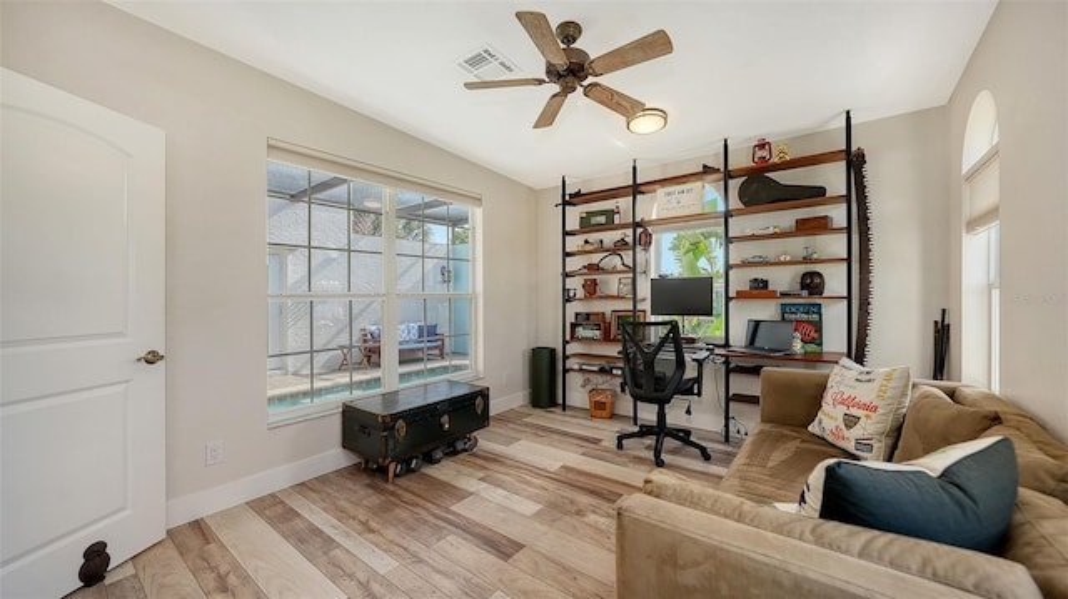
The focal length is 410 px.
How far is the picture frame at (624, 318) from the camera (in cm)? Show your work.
Edge pixels: (609, 319), (645, 319)
Actual size ~ 37.1 cm
Size in the image = 645 - 609 = 36 px
Distance from the camera = focal length * actual size / size in the image = 410 * 37.1 / 36 = 422.5 cm
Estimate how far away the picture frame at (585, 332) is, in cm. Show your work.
Edge pixels: (570, 331), (604, 332)
Actual size ~ 36.1 cm
Size in the image = sqrt((604 - 570)**2 + (332 - 331)**2) = 34 px
Distance from the camera = focal length * actual size / size in the image = 410 * 36.1 / 34 = 435.3 cm
